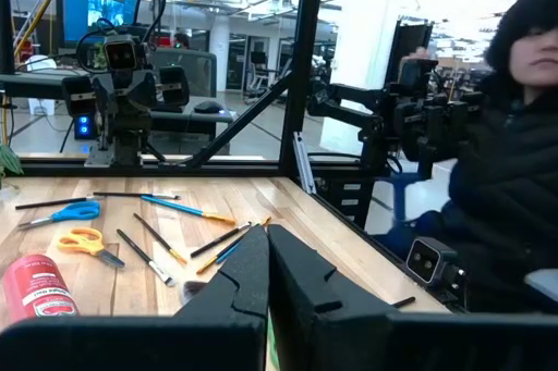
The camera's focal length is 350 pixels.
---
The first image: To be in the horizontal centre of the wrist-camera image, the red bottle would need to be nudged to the right.
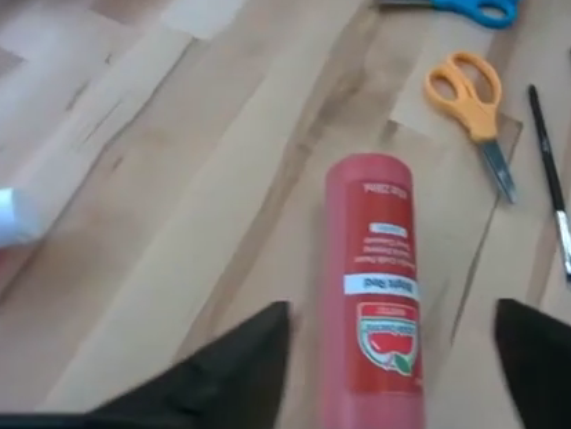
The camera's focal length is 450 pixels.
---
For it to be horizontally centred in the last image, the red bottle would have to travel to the left.
